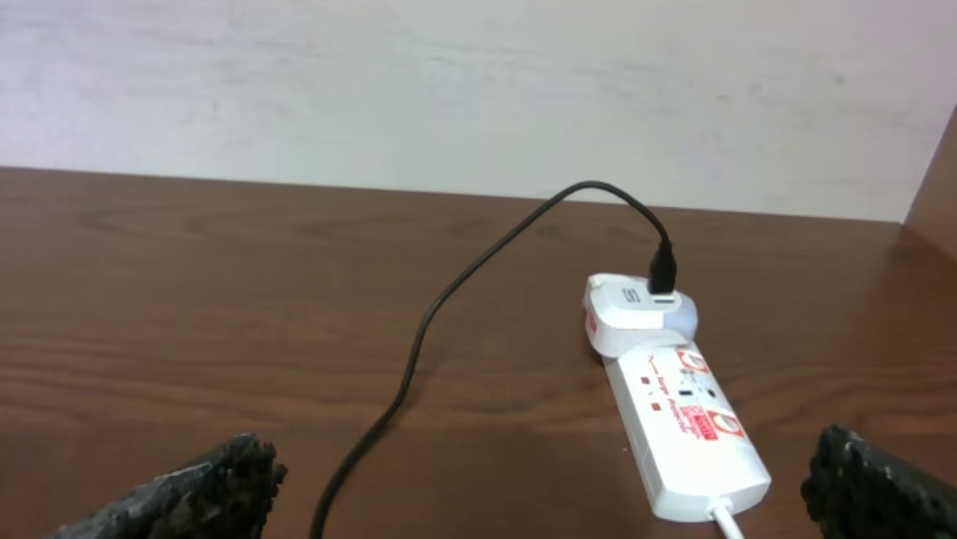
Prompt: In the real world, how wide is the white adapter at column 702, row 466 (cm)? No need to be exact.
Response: It measures about 6 centimetres.

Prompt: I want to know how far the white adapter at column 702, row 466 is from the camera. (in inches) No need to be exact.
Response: It's 11 inches away.

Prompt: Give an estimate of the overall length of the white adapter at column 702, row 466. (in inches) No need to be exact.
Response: That's around 6 inches.

